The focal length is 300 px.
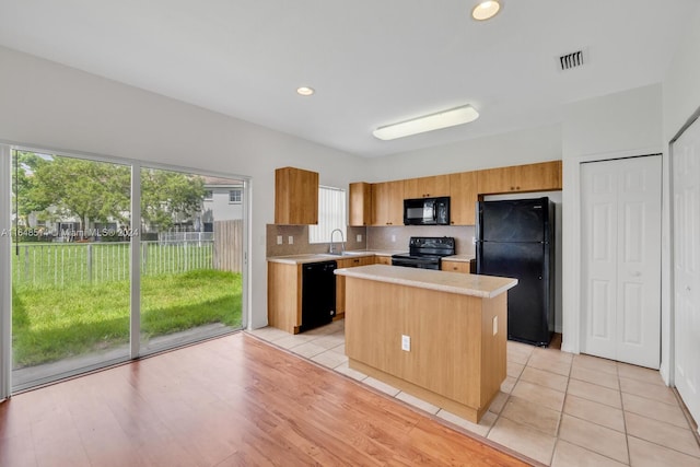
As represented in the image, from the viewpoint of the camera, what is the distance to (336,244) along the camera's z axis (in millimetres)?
5387

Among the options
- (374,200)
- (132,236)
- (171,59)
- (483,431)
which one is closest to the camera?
(483,431)

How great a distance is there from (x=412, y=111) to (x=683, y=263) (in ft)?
9.01

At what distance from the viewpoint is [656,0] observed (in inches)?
71.7

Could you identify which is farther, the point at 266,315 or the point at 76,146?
the point at 266,315

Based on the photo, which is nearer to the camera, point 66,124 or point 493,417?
point 493,417

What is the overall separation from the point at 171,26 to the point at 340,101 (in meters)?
1.64

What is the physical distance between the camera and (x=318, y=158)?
16.1 feet

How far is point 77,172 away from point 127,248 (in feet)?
2.66

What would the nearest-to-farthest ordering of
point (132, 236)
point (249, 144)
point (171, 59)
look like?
point (171, 59)
point (132, 236)
point (249, 144)

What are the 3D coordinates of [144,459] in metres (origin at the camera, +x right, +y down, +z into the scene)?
(-1.18, 1.31, 1.74)

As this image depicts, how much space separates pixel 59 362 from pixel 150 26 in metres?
2.94

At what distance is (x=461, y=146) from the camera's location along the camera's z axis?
15.5ft

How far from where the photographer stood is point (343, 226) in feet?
18.2

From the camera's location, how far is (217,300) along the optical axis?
385cm

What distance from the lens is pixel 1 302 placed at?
2.33 metres

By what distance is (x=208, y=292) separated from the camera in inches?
148

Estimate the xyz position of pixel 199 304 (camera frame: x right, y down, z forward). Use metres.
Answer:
(-1.85, 0.87, 3.69)

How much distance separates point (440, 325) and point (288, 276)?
2.25m

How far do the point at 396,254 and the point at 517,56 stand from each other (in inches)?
122

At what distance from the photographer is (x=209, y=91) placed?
10.00 feet

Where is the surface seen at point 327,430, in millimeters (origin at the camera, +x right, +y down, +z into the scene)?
(-149, 1310, 2000)

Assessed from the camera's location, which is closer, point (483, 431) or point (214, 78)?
point (483, 431)
